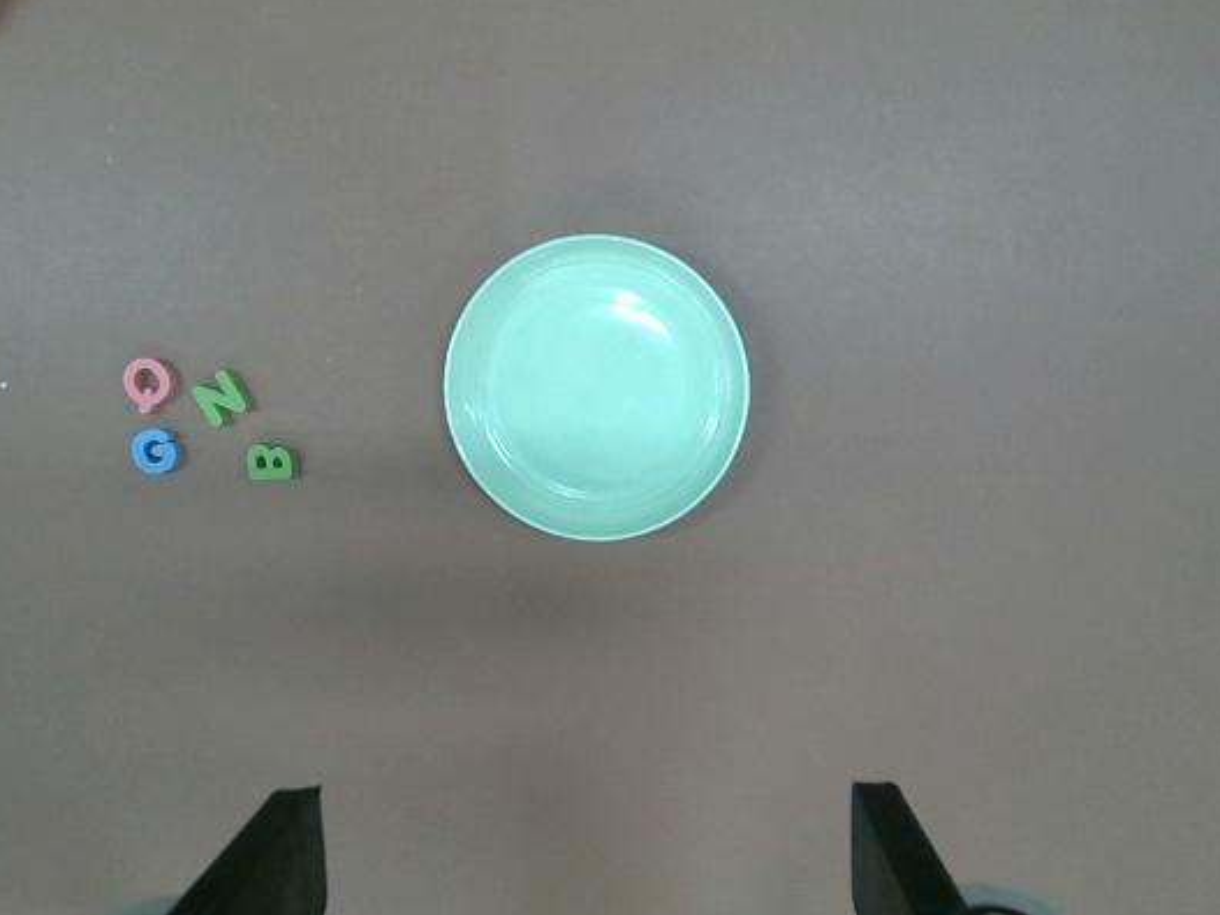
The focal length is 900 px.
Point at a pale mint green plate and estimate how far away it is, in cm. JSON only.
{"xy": [598, 367], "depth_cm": 59.9}
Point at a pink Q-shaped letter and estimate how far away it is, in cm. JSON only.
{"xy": [149, 378], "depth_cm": 61.7}
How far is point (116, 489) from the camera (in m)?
0.63
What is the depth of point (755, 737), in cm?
64.2
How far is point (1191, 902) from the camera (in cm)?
64.7
